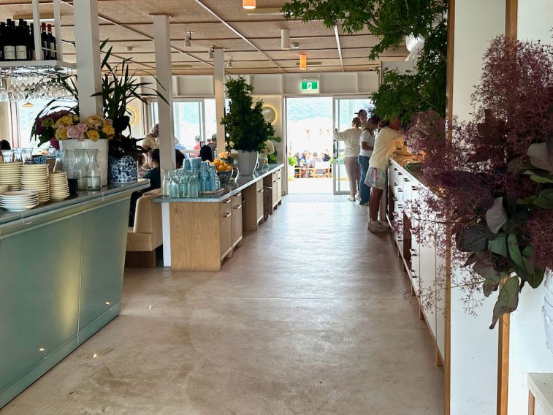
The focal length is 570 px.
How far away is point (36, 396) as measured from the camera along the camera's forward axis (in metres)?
3.38

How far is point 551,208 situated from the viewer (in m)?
1.18

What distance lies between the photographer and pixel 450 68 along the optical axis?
2566 millimetres

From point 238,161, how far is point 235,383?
5414 millimetres

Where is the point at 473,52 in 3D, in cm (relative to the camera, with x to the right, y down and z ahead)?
(90, -71, 258)

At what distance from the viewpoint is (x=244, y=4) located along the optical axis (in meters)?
5.01

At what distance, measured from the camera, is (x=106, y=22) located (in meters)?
7.18

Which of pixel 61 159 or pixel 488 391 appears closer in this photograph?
pixel 488 391

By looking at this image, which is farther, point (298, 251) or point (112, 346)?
point (298, 251)

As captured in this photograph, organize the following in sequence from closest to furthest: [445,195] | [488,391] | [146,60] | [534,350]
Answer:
[445,195] → [534,350] → [488,391] → [146,60]

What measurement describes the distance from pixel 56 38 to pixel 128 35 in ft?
11.6

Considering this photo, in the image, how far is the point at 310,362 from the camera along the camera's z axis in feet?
12.3

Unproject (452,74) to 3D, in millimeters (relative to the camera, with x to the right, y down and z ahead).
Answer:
(801, -603, 2568)

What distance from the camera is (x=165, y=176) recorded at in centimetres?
630

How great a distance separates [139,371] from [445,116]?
7.97ft

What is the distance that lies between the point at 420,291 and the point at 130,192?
241cm

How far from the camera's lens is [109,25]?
7390mm

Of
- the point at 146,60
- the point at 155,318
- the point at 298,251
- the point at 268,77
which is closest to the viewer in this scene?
the point at 155,318

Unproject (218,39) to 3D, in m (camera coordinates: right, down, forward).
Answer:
(-0.86, -2.51, 8.52)

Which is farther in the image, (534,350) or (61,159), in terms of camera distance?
(61,159)

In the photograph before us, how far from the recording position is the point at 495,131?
133 centimetres

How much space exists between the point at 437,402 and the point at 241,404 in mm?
1084

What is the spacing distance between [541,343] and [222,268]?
4.83 meters
